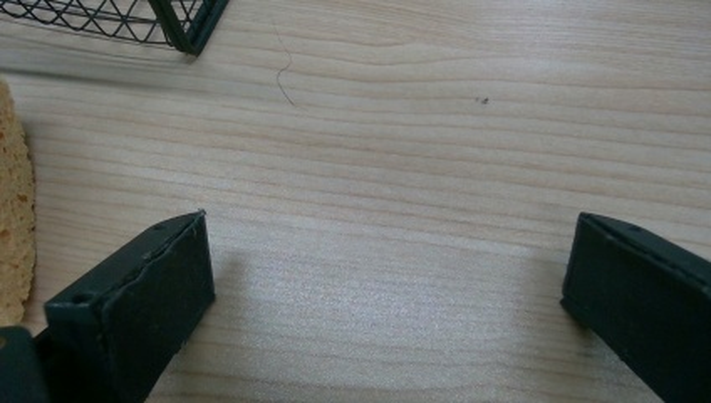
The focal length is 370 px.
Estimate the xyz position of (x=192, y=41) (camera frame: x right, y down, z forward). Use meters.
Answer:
(-0.060, -0.060, 0.134)

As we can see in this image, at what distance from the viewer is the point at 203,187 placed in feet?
0.365

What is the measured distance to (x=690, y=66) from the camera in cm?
13.1

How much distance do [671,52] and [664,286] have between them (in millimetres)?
120

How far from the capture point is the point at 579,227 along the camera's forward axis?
79 millimetres

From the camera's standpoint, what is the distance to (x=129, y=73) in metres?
0.132

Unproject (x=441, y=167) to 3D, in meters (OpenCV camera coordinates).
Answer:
(0.027, -0.011, 0.113)

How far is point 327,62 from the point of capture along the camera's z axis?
0.133m

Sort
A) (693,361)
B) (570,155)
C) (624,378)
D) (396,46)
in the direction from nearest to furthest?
(693,361) < (624,378) < (570,155) < (396,46)

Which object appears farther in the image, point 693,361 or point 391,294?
point 391,294

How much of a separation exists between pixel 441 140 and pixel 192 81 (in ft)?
0.297

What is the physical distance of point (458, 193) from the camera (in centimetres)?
10.9

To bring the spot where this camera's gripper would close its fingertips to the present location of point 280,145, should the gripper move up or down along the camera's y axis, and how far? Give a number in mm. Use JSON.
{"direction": "up", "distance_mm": 27}

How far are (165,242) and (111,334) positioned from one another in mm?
20

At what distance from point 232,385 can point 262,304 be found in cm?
2.0

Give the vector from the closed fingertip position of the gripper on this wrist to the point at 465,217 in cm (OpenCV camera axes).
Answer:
(2.3, -0.4, -0.6)

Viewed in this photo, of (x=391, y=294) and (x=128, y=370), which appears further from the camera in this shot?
(x=391, y=294)

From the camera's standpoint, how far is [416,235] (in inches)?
4.09

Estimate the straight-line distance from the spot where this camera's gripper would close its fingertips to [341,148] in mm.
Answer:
29

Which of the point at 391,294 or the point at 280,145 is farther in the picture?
the point at 280,145

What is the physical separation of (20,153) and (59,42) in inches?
2.25

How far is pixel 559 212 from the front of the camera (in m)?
0.107

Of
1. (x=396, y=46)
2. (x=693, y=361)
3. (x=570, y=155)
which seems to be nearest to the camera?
(x=693, y=361)

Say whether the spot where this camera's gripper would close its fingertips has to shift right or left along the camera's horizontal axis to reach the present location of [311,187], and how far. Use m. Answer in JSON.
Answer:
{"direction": "left", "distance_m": 0.022}

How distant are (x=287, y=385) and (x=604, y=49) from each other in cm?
15.7

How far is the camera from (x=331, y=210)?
0.108 metres

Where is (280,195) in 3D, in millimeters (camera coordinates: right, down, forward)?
(-22, -2, 110)
